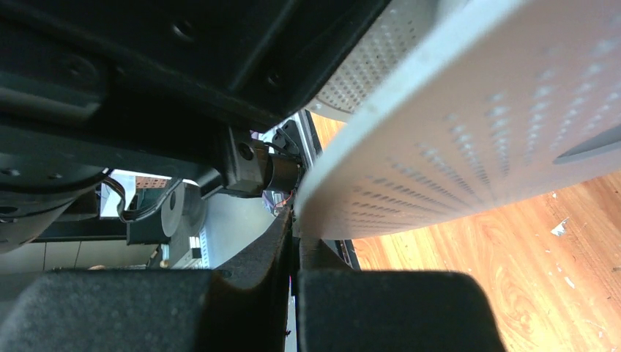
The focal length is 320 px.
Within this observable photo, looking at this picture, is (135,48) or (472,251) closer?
(135,48)

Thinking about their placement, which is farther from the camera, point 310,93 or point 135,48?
point 310,93

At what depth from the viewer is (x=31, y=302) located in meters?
0.03

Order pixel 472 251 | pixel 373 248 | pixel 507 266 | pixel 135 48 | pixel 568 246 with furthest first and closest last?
1. pixel 373 248
2. pixel 472 251
3. pixel 507 266
4. pixel 568 246
5. pixel 135 48

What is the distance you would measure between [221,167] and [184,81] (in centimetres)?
2.8

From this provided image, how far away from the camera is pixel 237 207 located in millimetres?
724

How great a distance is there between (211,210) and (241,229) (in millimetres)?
188

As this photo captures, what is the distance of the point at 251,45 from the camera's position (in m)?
0.08

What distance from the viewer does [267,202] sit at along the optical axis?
612 mm

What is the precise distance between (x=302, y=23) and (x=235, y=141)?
0.124 ft

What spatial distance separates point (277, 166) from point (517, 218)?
0.33 m

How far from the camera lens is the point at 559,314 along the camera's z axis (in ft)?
0.84

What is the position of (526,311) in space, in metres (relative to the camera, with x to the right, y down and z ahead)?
(0.192, 0.120, 0.274)

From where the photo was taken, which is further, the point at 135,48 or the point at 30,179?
the point at 30,179

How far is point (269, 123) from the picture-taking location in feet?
0.31

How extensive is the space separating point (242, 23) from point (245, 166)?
1.49 inches

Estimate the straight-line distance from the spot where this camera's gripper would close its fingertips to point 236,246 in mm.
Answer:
604

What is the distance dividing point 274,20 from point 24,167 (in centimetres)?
7.4

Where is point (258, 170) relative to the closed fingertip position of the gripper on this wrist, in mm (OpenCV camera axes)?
(-9, -21, -54)

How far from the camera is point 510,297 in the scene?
0.28 meters

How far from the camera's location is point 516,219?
28.6 cm

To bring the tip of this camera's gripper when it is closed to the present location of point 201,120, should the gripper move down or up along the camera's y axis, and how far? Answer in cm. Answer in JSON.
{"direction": "up", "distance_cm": 3.5}

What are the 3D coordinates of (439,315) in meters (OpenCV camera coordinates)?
(0.013, 0.014, 0.031)

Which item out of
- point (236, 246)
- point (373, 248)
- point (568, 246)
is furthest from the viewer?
point (236, 246)

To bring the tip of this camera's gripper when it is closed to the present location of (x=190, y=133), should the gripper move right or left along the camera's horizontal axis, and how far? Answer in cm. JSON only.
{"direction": "left", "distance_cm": 2.6}

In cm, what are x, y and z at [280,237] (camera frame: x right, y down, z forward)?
(-0.9, 2.1, 10.4)

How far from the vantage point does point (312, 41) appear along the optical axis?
3.56 inches
